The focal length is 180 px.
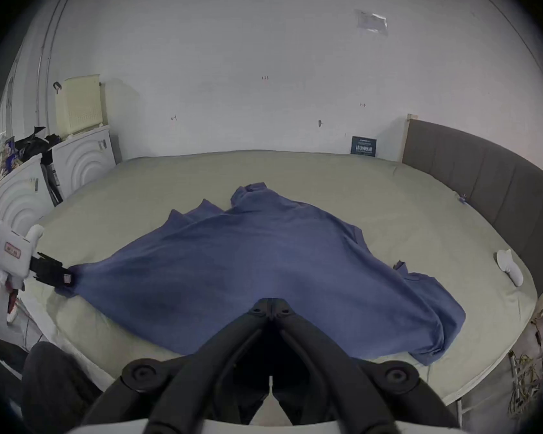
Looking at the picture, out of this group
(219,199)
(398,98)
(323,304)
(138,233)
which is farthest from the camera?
(398,98)

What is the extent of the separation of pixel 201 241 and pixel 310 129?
1.001 m

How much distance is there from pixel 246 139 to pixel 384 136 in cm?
92.1

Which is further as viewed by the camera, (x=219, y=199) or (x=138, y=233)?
(x=219, y=199)

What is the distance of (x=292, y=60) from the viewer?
32.35 inches

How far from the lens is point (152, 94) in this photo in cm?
94.3

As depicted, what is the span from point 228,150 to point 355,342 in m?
1.215

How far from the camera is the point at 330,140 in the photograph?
1.069 meters

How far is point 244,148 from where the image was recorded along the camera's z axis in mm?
1144

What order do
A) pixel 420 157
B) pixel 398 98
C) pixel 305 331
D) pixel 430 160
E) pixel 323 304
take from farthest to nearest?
1. pixel 398 98
2. pixel 420 157
3. pixel 430 160
4. pixel 323 304
5. pixel 305 331

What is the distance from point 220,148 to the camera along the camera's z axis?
1150 millimetres

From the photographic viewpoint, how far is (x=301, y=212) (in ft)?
1.337

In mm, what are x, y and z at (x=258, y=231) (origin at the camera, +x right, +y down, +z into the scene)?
(-26, 29, 357)

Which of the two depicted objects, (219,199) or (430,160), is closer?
(219,199)

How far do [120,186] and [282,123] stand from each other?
3.154ft

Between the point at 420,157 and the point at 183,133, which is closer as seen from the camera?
the point at 420,157

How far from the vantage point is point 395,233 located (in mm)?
363

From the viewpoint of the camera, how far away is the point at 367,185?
0.595 metres

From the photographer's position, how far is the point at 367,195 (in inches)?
20.73

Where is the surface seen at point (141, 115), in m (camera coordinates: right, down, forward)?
(-0.989, -0.776, 1.021)

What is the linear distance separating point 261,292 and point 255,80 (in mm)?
1148

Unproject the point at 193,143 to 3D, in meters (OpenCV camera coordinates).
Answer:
(-0.537, -0.508, 1.138)

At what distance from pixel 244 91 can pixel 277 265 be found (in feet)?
3.579
